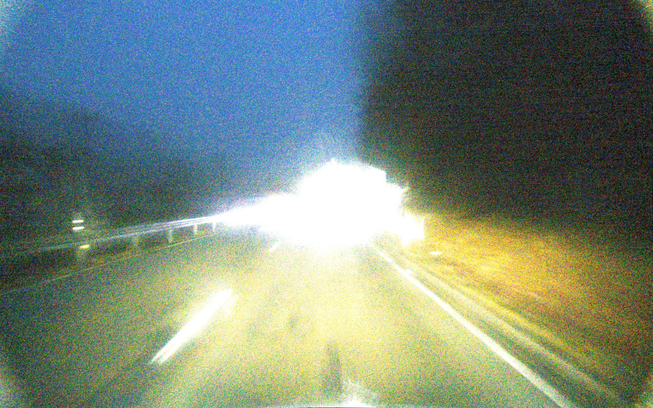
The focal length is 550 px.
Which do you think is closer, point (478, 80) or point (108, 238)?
point (108, 238)

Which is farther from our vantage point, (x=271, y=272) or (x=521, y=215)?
(x=521, y=215)

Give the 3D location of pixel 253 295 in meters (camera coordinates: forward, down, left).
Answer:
(8.75, 1.44, 1.25)

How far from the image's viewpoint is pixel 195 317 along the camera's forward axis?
22.6ft

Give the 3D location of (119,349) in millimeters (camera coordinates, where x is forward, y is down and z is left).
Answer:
(5717, 1480, 2213)

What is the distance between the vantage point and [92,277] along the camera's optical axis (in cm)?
1082

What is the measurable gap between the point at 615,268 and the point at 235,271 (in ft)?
23.8

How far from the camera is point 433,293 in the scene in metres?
8.97

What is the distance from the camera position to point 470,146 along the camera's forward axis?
21.0 m

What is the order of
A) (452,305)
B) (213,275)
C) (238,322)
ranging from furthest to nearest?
(213,275), (452,305), (238,322)

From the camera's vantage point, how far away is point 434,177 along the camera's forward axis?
24.8 m

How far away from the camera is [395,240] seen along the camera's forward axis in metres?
18.5

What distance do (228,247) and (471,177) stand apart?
944 centimetres

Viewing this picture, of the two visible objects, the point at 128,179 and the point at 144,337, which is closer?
the point at 144,337

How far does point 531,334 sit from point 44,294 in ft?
24.5

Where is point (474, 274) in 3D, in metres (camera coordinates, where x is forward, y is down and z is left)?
(10.51, 1.35, -2.74)

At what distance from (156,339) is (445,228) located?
13.3 m

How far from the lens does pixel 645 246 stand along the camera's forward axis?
7755mm

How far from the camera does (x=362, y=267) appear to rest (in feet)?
42.6

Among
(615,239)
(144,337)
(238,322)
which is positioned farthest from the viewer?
(615,239)

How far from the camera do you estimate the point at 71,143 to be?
26085 millimetres

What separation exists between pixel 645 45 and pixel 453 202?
14.4 meters

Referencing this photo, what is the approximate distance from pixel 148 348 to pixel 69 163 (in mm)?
47738
